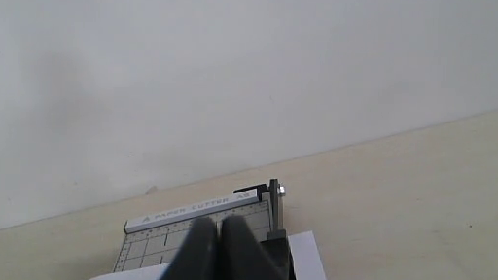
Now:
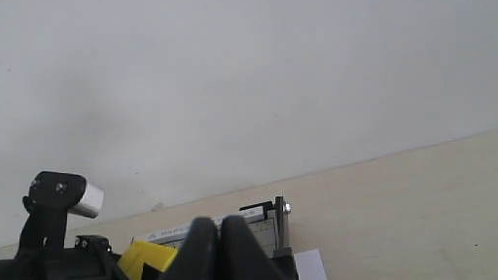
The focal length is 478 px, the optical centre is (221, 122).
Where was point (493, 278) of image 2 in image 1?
[487, 259]
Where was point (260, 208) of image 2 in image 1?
[254, 191]
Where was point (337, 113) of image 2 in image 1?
[332, 94]
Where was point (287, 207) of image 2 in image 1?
[281, 189]
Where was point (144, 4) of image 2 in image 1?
out of view
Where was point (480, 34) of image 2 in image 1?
[478, 14]
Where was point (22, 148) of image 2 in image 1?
[14, 131]
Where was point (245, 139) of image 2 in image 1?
[239, 121]
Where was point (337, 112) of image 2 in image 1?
[333, 93]
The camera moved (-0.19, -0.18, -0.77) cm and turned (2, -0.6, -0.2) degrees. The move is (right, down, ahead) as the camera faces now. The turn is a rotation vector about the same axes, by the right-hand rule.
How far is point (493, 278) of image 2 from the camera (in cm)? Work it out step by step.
In image 1: (487, 259)
Lens distortion: small
Without the rotation = (487, 259) rotated by (-2, 0.6, 0.2) degrees = (496, 279)
Disparity in x = 496 − 493 = 3 px, too small to triangulate
Estimated depth ≈ 41.8 cm
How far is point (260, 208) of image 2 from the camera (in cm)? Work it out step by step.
In image 1: (254, 191)
Lens distortion: small
Without the rotation = (254, 191) rotated by (-2, 0.6, 0.2) degrees = (259, 208)
Disparity in x = 259 − 260 = -1 px, too small to triangulate
Estimated depth ≈ 56.1 cm
